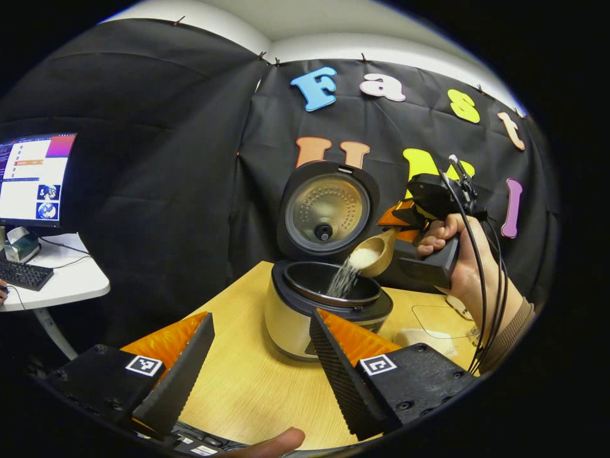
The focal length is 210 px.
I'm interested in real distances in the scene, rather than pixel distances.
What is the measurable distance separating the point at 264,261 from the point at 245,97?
0.942 meters

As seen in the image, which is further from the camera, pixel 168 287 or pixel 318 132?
pixel 318 132

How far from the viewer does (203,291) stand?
2.704 feet

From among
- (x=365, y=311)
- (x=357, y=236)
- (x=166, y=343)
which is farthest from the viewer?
(x=357, y=236)

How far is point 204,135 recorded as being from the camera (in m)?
0.691

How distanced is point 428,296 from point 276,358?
0.680m

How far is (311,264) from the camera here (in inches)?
15.99

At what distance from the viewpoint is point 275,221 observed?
2.713ft

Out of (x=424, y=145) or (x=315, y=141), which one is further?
(x=315, y=141)

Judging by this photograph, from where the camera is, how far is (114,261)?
1.613 feet

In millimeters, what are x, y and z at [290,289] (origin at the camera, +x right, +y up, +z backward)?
(-19, -104, -291)

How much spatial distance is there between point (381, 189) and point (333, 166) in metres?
0.447

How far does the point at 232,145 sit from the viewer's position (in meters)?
0.811

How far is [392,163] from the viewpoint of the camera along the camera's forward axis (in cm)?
70.6

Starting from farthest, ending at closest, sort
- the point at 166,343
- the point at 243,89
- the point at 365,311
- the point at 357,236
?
the point at 243,89, the point at 357,236, the point at 365,311, the point at 166,343

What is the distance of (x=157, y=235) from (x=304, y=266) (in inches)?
24.05

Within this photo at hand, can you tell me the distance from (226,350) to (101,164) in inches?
29.58

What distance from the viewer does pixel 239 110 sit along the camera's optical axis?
795 mm

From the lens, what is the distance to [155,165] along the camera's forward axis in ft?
1.845

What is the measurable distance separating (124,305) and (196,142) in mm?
854

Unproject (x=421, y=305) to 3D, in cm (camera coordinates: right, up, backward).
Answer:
(42.1, -29.1, -57.0)

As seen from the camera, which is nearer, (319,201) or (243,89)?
(319,201)

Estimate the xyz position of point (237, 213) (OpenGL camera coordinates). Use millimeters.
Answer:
(-298, 80, -860)
